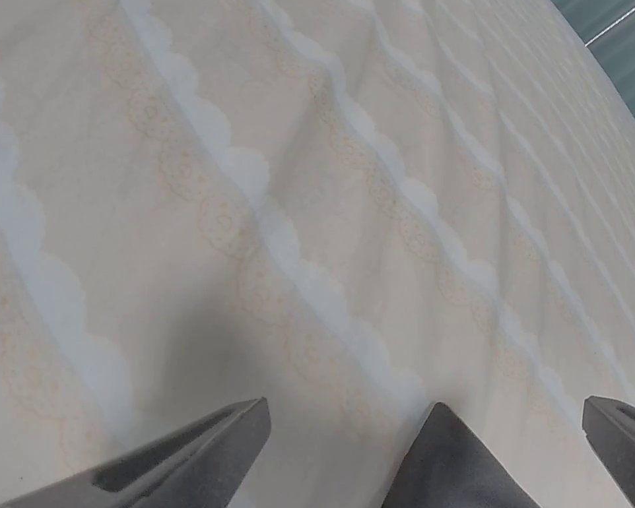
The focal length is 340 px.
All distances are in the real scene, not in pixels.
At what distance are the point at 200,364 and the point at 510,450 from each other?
0.147m

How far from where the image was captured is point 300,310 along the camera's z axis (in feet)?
0.417

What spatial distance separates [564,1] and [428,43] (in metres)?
1.304

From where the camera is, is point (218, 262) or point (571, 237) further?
point (571, 237)

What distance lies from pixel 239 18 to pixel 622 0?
145.7cm

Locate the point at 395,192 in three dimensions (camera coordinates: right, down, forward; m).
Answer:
(0.038, -0.030, 0.165)

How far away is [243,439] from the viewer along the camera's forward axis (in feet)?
0.286

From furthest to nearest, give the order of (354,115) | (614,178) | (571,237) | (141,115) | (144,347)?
(614,178) > (571,237) > (354,115) > (141,115) > (144,347)

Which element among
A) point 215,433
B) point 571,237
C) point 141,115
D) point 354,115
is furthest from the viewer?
point 571,237

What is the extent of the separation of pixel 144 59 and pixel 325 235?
109 mm

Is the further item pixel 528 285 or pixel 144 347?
pixel 528 285

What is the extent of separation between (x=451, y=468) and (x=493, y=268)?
11.1cm

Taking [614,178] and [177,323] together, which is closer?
[177,323]

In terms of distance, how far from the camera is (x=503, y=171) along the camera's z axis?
0.703 ft

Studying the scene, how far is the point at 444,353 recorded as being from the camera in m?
0.144

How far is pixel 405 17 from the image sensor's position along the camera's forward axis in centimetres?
23.5

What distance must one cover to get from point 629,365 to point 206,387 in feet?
1.070

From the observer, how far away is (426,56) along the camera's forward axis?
8.80 inches

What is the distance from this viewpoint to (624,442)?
0.051 metres

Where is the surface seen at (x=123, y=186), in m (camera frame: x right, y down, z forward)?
(-0.068, -0.022, 0.115)

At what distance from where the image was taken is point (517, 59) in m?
0.322

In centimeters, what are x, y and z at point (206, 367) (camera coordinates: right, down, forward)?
(-3.6, 3.5, 10.8)

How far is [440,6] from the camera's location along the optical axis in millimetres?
280
